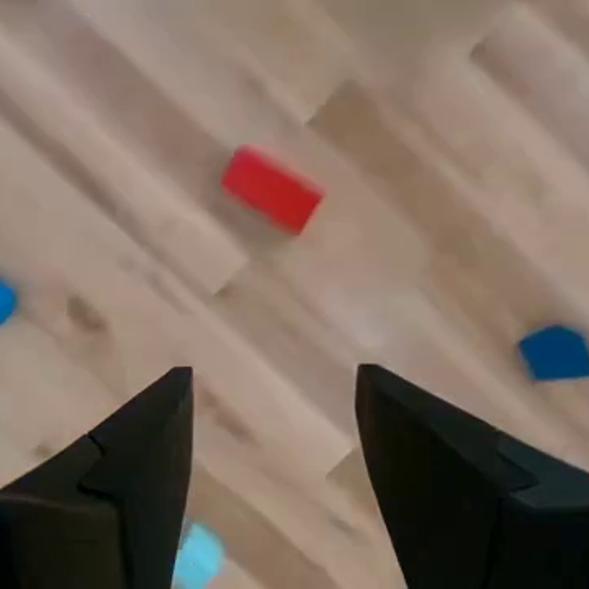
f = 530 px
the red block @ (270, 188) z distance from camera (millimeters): 337
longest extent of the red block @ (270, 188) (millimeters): 63
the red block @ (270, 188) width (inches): 1.3
